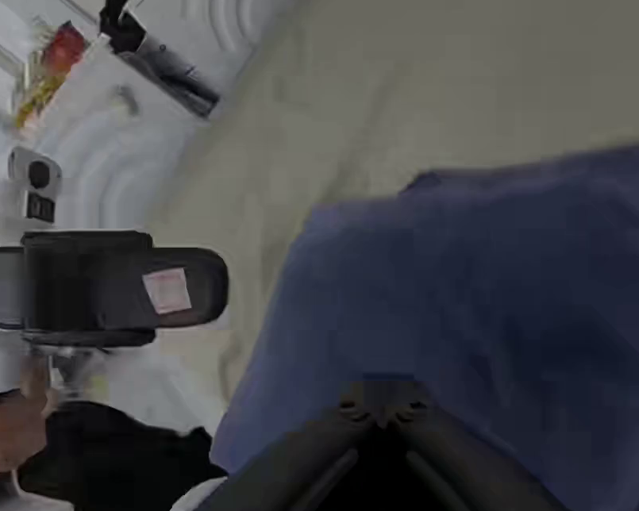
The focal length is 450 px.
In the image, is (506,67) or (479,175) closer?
(479,175)

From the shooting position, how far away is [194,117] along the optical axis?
1.08m

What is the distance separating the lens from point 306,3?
0.83 metres

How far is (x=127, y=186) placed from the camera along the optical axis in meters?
1.02

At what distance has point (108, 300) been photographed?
19.5cm

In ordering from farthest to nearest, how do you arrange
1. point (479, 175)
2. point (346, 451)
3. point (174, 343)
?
point (174, 343), point (479, 175), point (346, 451)

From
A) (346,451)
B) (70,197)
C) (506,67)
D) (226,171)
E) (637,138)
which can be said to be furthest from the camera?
(70,197)

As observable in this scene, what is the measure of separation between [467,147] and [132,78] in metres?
0.99

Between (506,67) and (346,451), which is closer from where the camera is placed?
(346,451)

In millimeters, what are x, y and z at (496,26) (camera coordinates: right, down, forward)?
(125, -163, 277)

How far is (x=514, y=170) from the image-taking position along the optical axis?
211 millimetres

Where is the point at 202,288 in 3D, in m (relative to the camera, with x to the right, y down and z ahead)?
(-0.051, 0.015, 0.196)

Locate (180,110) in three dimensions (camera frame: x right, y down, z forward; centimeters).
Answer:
(-35.6, -34.9, 106.3)

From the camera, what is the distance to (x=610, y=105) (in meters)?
0.17

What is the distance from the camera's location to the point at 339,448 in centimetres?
8.2

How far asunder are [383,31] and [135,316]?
15.19 inches

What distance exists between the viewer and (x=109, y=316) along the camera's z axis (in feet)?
0.64

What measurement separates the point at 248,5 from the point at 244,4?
0.01 metres

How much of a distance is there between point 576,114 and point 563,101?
0.01 metres

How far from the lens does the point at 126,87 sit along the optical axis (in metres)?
0.98

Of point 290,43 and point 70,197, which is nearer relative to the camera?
point 290,43

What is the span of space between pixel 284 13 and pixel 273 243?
2.698ft

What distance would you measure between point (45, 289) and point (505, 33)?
31.5 centimetres
